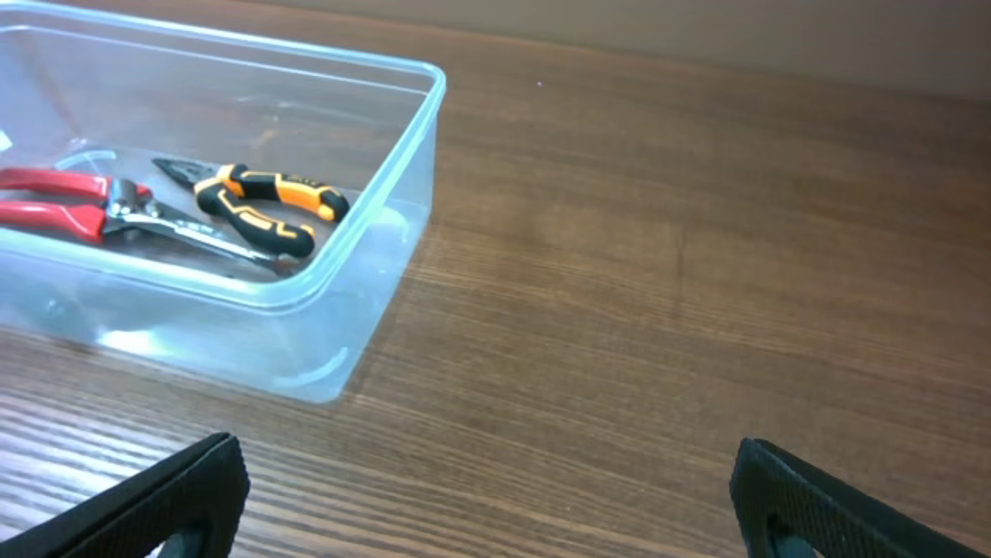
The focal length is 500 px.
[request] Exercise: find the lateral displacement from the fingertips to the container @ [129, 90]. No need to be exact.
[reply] 25 cm left
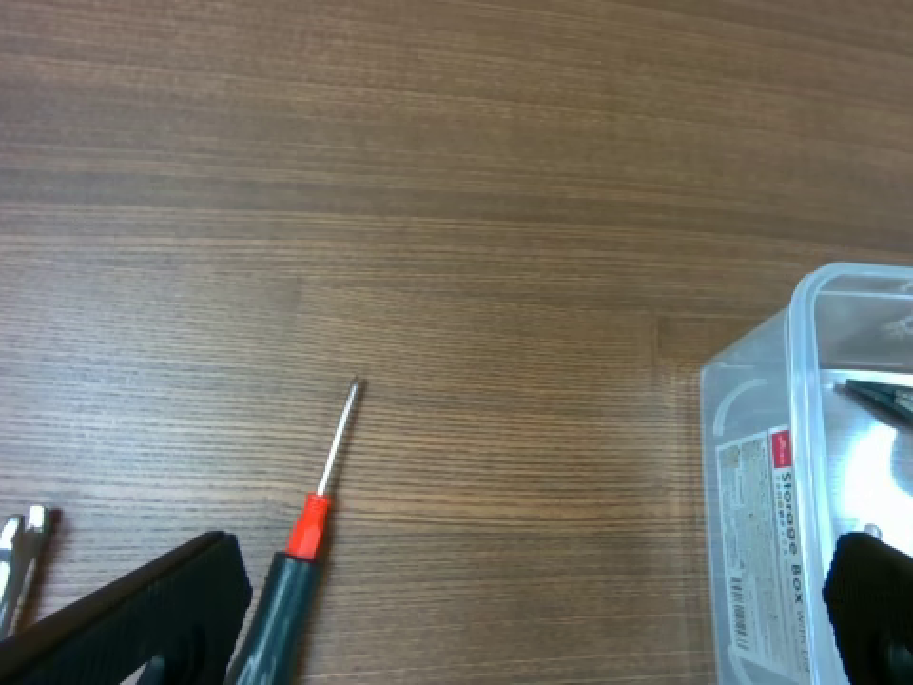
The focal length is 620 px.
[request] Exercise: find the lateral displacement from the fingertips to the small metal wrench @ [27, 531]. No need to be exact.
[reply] 19 cm left
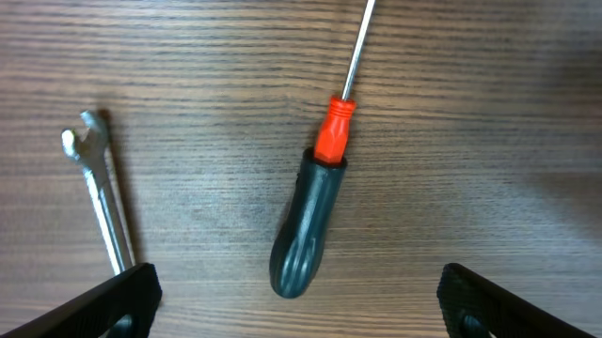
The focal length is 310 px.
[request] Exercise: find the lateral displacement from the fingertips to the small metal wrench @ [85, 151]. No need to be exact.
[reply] 8 cm left
